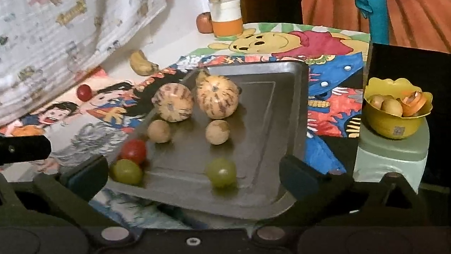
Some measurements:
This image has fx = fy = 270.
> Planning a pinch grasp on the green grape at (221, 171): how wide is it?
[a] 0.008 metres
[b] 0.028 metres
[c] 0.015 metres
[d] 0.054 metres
b
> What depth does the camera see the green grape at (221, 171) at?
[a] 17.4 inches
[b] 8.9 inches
b
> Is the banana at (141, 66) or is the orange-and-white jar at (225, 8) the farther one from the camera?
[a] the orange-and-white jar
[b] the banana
a
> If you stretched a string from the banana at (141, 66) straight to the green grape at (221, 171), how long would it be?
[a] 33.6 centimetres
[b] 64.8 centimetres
a
